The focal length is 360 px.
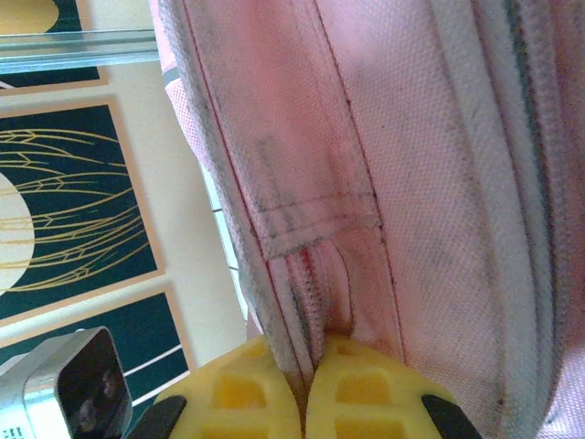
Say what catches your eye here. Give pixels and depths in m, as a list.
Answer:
- zipper [307, 280]: 0.073 m

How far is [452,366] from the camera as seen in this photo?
0.086 metres

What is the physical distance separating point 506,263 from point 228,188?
0.057 meters

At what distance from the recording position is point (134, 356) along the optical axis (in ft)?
2.079

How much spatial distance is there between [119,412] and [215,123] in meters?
0.143

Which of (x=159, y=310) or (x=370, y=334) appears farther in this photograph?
(x=159, y=310)

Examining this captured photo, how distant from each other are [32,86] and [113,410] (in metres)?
0.634

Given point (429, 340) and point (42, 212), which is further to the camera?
point (42, 212)

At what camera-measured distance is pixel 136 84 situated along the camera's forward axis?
0.647 metres

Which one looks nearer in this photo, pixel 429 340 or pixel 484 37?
pixel 484 37

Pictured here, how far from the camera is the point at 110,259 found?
0.621 meters

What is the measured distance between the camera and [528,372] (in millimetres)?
77

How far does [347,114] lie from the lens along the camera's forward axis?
0.264 ft

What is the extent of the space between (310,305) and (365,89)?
46 millimetres

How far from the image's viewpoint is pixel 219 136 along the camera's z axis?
2.67 inches

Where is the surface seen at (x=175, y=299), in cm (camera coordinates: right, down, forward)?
(-21.3, 13.9, 66.0)

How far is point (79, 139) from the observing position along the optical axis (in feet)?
1.996

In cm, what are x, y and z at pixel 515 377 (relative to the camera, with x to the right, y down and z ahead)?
(4.9, 3.4, 7.9)
